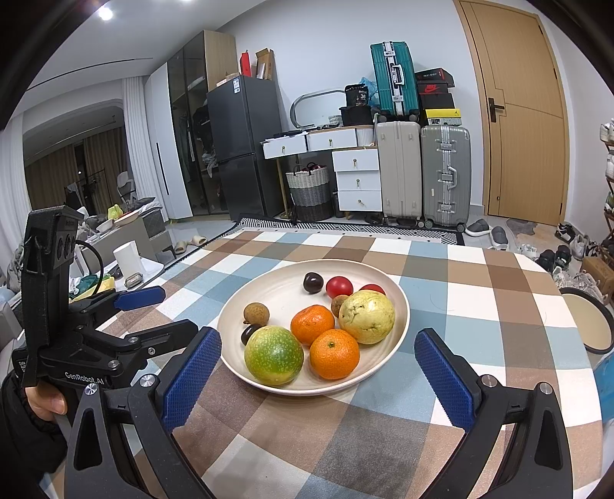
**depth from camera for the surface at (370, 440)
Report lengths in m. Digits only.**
0.128

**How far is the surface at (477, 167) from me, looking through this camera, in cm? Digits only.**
153.9

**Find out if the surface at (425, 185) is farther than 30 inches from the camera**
Yes

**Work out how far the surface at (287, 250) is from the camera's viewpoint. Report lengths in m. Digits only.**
0.428

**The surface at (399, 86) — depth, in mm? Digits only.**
1173

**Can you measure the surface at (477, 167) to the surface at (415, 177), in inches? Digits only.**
29.0

